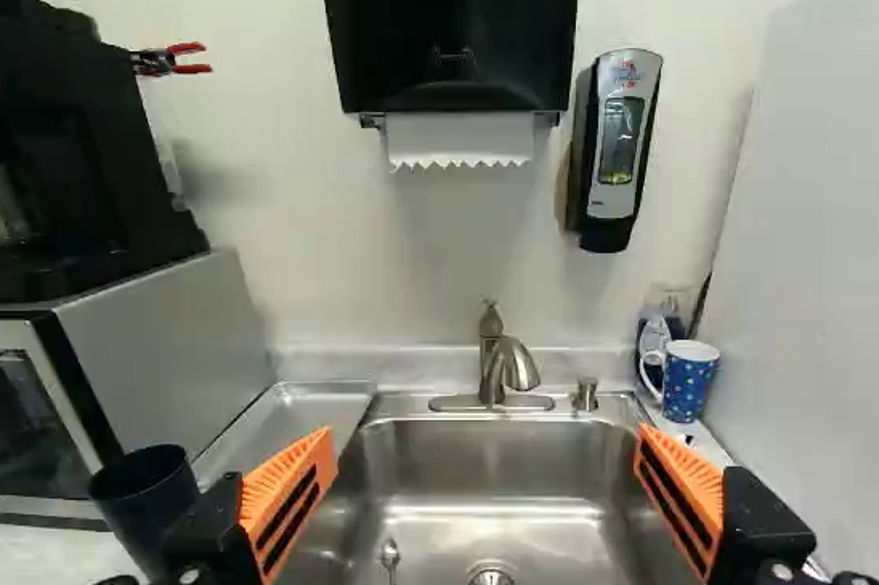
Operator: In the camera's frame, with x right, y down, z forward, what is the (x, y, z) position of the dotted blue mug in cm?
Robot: (36.3, 1.8, 67.4)
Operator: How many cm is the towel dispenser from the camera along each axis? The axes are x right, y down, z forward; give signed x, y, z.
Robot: (-3.2, -37.7, 44.4)
